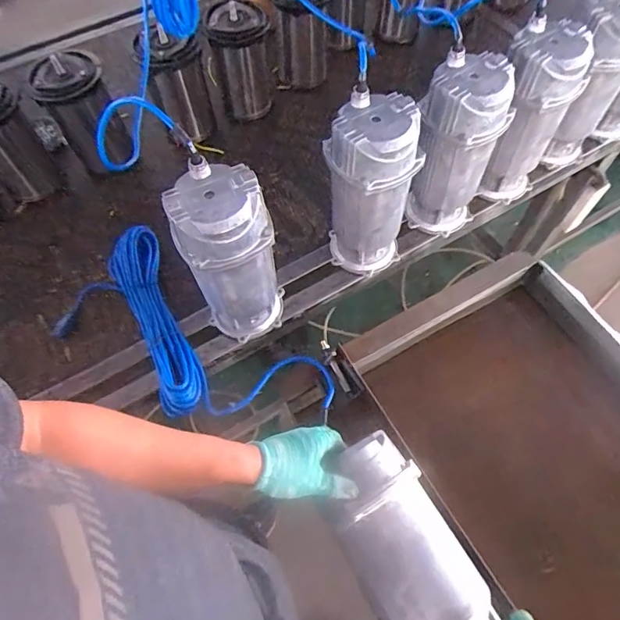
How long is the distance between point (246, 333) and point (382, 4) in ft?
3.142

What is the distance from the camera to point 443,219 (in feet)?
2.891

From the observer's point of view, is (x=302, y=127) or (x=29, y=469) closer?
(x=29, y=469)

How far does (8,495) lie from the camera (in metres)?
0.266

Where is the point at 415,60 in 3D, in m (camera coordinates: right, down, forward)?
(0.254, -0.604, 1.099)

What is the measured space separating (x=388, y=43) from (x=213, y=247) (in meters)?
1.011

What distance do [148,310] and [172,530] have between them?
54.7 cm

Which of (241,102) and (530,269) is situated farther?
(241,102)

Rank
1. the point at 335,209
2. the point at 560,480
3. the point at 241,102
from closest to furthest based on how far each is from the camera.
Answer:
the point at 335,209, the point at 560,480, the point at 241,102

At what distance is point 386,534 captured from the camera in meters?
0.557

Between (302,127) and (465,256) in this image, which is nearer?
(302,127)

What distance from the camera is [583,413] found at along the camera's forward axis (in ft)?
2.773

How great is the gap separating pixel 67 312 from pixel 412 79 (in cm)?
94.1

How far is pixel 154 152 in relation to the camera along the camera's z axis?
1068 mm

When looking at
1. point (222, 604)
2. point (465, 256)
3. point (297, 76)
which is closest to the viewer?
point (222, 604)

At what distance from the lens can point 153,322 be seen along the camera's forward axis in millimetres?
831

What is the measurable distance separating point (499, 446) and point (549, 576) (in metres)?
0.222

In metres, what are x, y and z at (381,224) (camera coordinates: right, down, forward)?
(0.116, -0.139, 0.737)

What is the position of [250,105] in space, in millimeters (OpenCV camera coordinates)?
(-140, -481, 1066)

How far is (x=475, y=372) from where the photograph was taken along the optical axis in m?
0.913

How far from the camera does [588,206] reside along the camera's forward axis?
120.7 centimetres

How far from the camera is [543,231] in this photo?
1358 millimetres

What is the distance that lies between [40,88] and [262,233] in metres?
0.617
